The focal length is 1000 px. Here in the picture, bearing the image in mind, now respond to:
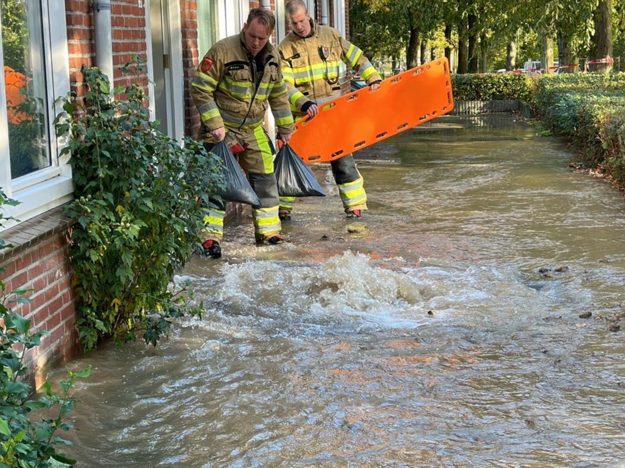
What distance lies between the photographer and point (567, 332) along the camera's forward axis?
19.3ft

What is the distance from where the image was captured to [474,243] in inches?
338

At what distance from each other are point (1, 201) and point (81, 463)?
3.88ft

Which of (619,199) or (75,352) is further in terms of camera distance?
(619,199)

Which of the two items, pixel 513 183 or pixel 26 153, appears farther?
pixel 513 183

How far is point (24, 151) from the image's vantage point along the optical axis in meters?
5.28

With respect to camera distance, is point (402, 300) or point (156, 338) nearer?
point (156, 338)

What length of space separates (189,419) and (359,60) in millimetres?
5790

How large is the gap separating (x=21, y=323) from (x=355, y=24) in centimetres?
4211

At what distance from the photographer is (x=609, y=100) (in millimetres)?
14947

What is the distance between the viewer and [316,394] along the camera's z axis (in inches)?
193

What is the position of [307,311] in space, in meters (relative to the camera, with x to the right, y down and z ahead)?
(-0.03, 0.50, 6.42)

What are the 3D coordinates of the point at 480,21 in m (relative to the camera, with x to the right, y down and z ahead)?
(5.53, -7.04, 32.90)

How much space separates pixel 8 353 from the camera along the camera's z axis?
3.31m

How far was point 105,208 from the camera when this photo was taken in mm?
5383

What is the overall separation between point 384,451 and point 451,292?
2789 mm

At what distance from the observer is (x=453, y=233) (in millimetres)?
9098

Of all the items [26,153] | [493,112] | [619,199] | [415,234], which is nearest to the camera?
[26,153]

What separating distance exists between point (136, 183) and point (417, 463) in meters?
2.26

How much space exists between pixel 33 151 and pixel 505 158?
1088cm

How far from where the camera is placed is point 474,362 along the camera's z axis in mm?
5353

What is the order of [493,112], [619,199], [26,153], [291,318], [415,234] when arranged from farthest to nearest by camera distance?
[493,112], [619,199], [415,234], [291,318], [26,153]

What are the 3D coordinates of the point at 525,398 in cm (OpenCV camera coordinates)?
(102, 79, 478)
